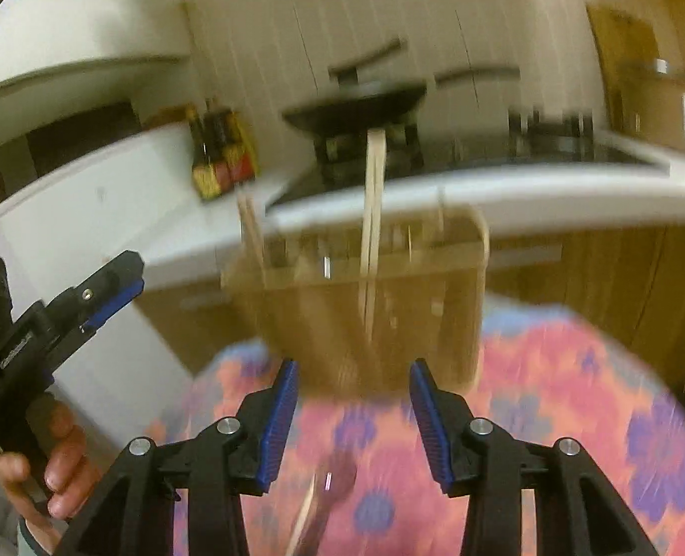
Less than 0.04 metres between the lens and the spot at (x=285, y=377)? Reply YES or NO.
NO

Camera-wise, the spot at (x=119, y=396) or the spot at (x=611, y=239), which is closer?
the spot at (x=611, y=239)

When you look at this picture and think about how far things are from the camera, which would you say is nearer, the spot at (x=424, y=94) or the spot at (x=358, y=209)?
the spot at (x=358, y=209)

Estimate the distance that separates the spot at (x=285, y=377) and the spot at (x=424, y=94). In m, please.
0.602 metres

How far is the spot at (x=119, y=396) away from the spot at (x=486, y=446) in m?
0.665 metres

Please identify which of the spot at (x=594, y=363) and the spot at (x=486, y=446) is nearest the camera.
the spot at (x=486, y=446)

how far the spot at (x=358, y=209) from the spot at (x=611, y=239)
In m, please.
0.373 metres

